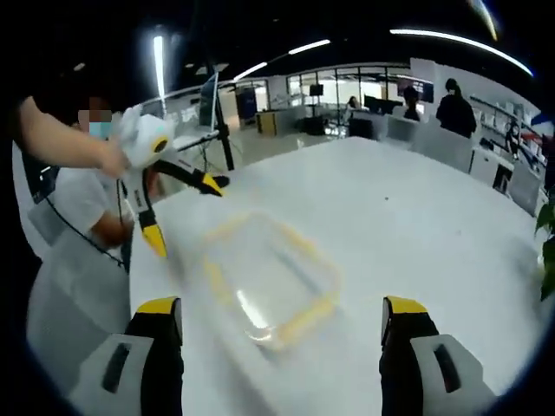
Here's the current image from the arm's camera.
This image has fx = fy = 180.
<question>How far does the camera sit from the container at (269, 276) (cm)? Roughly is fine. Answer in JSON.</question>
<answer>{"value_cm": 27}</answer>
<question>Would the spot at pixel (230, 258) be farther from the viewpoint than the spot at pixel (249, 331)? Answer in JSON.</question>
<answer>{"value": true}</answer>
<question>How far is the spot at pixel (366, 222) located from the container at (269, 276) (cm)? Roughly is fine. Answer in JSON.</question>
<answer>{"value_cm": 22}</answer>
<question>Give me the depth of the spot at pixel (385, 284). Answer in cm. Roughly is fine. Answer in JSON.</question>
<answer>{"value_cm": 22}</answer>
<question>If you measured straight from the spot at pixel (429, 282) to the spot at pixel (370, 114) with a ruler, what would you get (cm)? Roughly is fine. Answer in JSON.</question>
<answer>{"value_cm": 409}</answer>
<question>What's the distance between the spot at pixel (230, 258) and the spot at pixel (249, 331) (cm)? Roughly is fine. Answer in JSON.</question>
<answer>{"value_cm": 14}</answer>
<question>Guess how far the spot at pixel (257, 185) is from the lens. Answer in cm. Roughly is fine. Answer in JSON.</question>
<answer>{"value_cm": 53}</answer>
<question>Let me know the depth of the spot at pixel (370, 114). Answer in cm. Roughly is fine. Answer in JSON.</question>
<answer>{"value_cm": 318}</answer>
